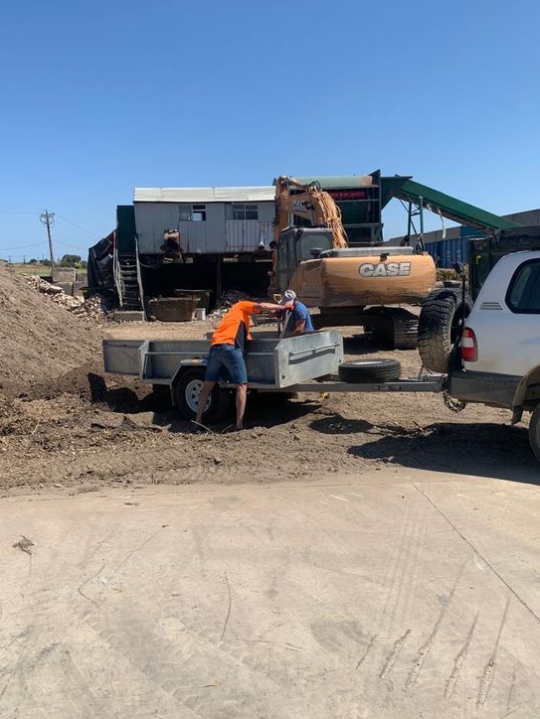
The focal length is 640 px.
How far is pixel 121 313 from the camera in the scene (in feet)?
86.9

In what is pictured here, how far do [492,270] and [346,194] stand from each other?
12.6 m

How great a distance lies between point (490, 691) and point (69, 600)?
2.33 metres

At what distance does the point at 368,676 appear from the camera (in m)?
2.99

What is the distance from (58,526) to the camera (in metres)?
4.86

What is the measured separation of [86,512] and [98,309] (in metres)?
23.9

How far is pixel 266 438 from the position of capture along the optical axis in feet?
23.3

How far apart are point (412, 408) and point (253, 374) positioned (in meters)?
2.33

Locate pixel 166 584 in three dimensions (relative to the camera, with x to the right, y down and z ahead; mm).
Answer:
(-631, 1373, 3915)

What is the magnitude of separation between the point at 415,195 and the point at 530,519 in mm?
16289

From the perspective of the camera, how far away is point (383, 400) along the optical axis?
8954 mm

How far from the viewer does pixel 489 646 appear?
10.6ft

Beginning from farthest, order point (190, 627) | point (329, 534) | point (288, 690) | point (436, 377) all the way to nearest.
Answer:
point (436, 377) > point (329, 534) > point (190, 627) > point (288, 690)

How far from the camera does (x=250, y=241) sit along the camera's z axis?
3054cm

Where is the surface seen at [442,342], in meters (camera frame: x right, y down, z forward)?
(1.81, -0.18, 6.73)

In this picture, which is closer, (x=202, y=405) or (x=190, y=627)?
(x=190, y=627)

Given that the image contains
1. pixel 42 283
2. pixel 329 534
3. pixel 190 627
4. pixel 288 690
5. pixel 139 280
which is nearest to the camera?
pixel 288 690

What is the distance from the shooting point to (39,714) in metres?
2.80

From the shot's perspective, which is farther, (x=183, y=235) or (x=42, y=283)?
(x=183, y=235)

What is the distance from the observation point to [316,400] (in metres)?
8.88

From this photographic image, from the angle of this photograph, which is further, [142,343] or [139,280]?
[139,280]

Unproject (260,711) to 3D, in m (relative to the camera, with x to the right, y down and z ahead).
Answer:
(-0.04, 1.53, 2.78)

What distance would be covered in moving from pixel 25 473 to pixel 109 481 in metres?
0.89
